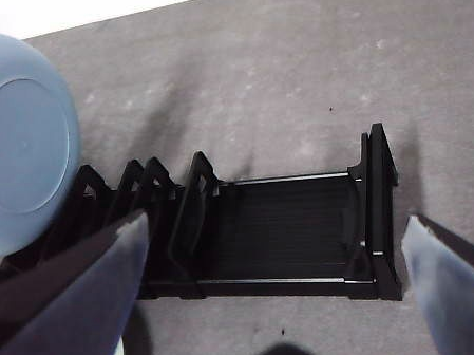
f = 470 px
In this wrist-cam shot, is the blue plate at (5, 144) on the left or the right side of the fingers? Left, I think.
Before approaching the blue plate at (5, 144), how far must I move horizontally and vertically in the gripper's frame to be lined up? The sideways and vertical offset from the gripper's axis to the blue plate at (5, 144) is 213 millimeters to the left and 73 millimeters down.
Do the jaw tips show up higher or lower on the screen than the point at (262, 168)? The jaw tips are lower in the frame.
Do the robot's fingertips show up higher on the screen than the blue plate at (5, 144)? No.
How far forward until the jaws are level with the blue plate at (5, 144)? 231 millimeters in the pointing direction.
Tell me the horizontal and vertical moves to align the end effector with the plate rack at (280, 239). Translate 3 millimeters to the right and 179 millimeters down.
